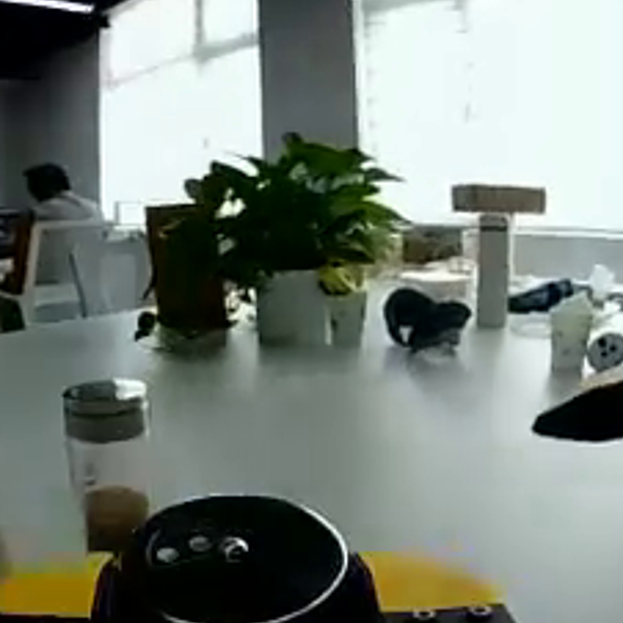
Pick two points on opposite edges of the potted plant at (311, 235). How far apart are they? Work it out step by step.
Physical size ~ 29.9 cm
Opposite edges: (263, 161), (359, 308)
Size in the image = sqrt((359 - 263)**2 + (308 - 161)**2) = 176 px
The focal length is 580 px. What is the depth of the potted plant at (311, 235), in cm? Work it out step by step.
Distance = focal length * physical size / size in the image = 580 * 29.9 / 176 = 98.5 cm
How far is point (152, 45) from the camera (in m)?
3.645
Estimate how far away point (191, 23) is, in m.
3.366
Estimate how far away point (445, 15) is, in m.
2.242
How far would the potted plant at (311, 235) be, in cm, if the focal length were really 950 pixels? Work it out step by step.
Distance = focal length * physical size / size in the image = 950 * 29.9 / 176 = 161.4 cm
